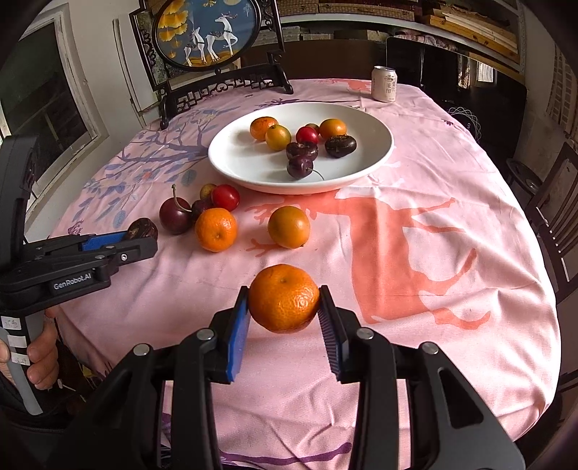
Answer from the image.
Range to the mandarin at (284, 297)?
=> About 10 cm.
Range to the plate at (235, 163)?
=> About 29 cm.
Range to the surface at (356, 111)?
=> About 31 cm.
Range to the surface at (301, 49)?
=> About 91 cm.
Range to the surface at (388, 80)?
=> About 39 cm.
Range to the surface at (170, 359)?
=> About 6 cm.
